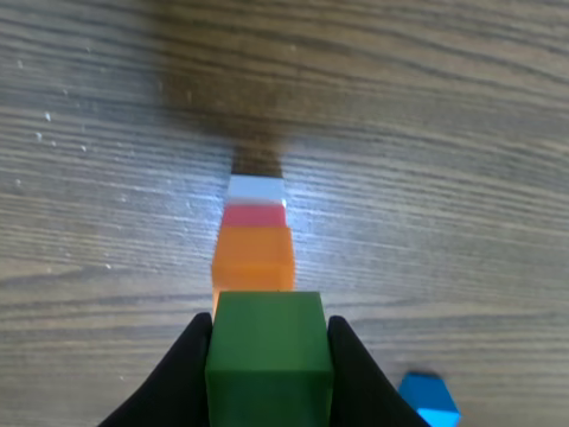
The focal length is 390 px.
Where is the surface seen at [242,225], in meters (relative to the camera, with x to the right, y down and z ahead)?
(-0.016, 0.005, 0.148)

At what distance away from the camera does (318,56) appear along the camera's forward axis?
6.62 inches

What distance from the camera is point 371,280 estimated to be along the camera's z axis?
216 millimetres

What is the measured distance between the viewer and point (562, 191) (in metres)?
0.200

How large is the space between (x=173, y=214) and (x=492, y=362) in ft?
0.705

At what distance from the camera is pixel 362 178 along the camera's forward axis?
19.2 cm

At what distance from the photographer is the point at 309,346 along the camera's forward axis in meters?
0.086

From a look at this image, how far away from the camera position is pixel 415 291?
221mm

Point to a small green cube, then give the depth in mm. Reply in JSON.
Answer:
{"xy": [269, 338], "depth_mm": 87}

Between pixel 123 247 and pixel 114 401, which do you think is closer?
pixel 123 247

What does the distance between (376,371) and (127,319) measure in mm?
190

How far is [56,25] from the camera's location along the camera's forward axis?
0.519 feet

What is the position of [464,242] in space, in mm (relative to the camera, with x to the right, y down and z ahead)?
(95, 16, 209)

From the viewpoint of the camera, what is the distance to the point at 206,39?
0.163m

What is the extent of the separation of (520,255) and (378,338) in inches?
3.59

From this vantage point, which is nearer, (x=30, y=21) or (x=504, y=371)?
(x=30, y=21)

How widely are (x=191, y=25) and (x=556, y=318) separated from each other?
0.838 feet

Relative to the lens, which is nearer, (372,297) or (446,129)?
(446,129)
